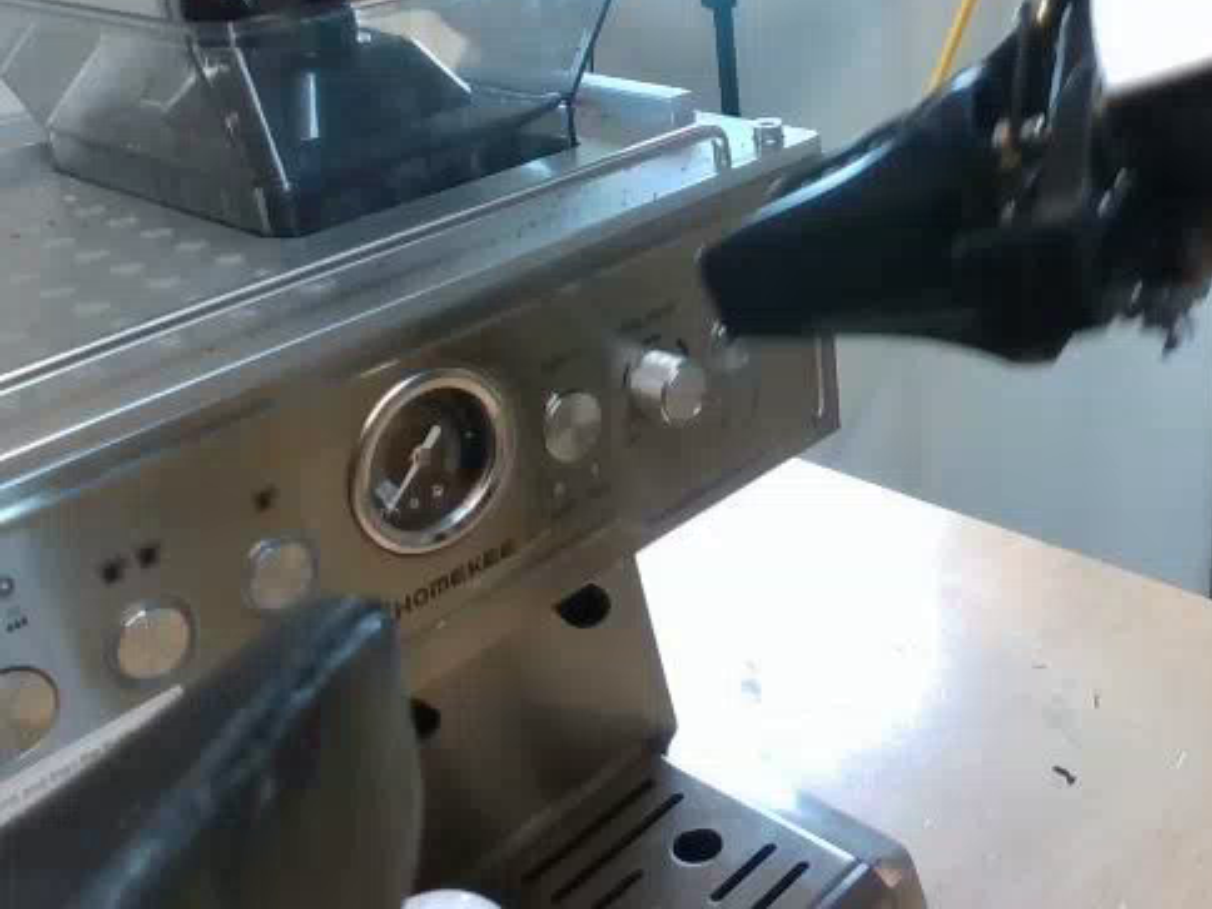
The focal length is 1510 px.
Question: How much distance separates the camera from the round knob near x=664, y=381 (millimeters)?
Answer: 408 millimeters

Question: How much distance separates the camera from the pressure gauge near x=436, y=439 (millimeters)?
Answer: 363 millimeters

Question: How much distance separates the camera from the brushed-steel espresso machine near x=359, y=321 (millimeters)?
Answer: 339 millimeters

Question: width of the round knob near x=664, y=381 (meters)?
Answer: 0.022 meters

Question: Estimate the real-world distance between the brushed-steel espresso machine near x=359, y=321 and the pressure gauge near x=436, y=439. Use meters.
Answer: 0.038 meters

